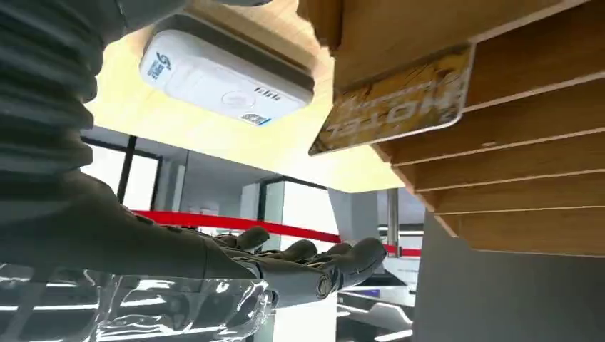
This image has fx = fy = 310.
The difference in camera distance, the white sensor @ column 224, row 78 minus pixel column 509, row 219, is 0.047 meters.
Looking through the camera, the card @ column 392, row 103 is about 0.102 meters away.
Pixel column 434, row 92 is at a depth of 0.092 meters.
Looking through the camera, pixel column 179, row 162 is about 3.197 meters away.
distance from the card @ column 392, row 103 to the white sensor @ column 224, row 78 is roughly 0.162 meters
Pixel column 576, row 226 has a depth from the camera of 0.160 meters.
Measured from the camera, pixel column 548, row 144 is 0.135 meters away.
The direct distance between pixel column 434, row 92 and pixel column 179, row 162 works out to 3.378 meters.
